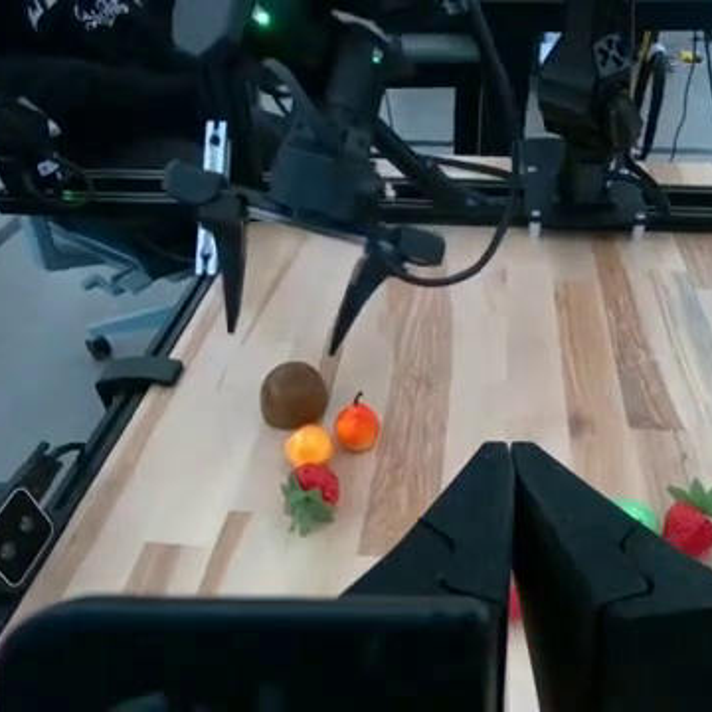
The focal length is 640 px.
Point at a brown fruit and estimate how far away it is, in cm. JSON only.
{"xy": [291, 392], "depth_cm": 45.2}
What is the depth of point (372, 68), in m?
0.409
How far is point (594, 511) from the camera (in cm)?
7.7
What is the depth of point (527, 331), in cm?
55.1
